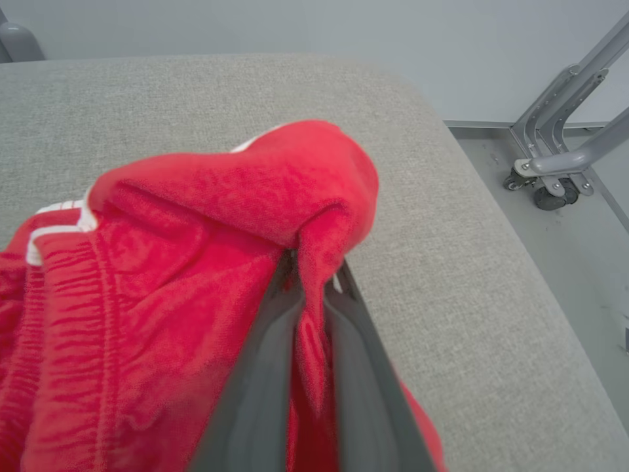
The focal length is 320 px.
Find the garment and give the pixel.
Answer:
(159,275)

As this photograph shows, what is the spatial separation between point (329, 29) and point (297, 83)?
12.82 inches

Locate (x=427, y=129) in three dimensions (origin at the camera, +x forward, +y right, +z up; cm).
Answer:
(23.5, 8.3, 7.9)

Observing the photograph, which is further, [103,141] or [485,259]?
[485,259]

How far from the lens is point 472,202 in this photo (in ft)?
0.68

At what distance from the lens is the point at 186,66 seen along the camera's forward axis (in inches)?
8.57

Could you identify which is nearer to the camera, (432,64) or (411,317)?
(411,317)

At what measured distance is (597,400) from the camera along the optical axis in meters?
0.16

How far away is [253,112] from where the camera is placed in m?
0.20

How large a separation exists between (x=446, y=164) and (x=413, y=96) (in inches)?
2.98

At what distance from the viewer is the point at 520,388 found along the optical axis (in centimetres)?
15.5

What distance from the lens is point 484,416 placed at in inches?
5.73

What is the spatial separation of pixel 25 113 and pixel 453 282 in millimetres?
255

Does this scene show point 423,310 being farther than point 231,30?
No

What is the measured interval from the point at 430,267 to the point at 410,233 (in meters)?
0.02

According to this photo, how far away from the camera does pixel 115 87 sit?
193mm

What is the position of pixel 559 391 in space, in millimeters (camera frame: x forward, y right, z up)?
(160, 126, -80)

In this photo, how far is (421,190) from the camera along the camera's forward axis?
202mm
